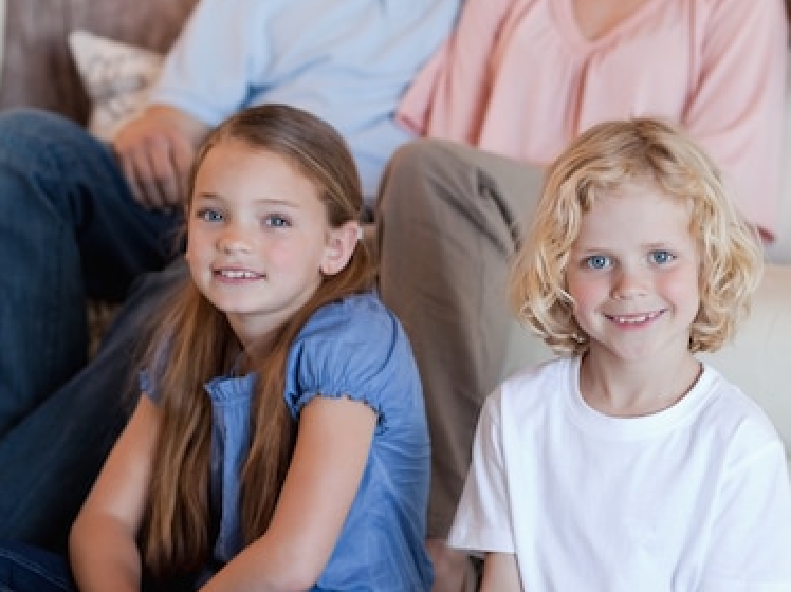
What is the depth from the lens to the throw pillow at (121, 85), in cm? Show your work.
Edges: (108, 39), (108, 142)
True span across the line of sight ≈ 15.0 cm
Span in the image = 142 - 39 = 103 px
Focal length ≈ 1920 px
Depth = focal length × true span / span in the image = 1920 × 15.0 / 103 = 279.6 cm
